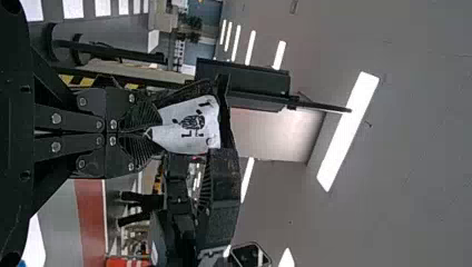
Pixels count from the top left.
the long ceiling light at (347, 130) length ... 123.7 cm
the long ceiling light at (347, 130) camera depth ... 234.5 cm
